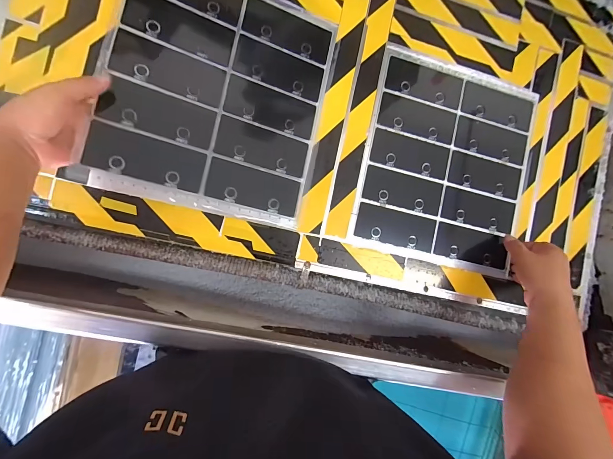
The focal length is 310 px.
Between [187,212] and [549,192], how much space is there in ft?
1.98

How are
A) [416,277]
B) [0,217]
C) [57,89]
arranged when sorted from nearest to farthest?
[0,217], [57,89], [416,277]

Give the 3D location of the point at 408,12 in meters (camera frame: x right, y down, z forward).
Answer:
(0.168, -0.357, 0.510)

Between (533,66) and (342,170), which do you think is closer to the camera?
(342,170)

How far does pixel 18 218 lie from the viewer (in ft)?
1.00

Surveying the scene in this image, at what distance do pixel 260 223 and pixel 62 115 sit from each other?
0.26 metres

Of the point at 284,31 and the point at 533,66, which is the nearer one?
the point at 284,31

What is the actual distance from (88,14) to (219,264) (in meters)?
0.39

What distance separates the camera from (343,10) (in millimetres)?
486

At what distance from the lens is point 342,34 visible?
485 millimetres

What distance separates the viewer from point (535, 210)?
1.747 ft

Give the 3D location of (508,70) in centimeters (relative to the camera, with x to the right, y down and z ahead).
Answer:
(35.1, -27.6, 53.9)

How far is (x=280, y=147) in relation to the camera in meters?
0.45

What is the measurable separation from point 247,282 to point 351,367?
0.30 metres

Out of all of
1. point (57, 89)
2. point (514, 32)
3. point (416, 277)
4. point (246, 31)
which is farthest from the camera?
point (514, 32)

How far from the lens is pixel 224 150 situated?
422 mm

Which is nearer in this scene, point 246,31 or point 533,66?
point 246,31

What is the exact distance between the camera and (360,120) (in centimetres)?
48.6

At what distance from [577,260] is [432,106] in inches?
15.10

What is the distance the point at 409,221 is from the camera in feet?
1.63

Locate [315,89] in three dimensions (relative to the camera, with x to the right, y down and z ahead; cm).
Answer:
(1.3, -21.5, 47.3)

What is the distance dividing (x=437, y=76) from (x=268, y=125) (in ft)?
0.98

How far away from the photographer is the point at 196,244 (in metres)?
0.45
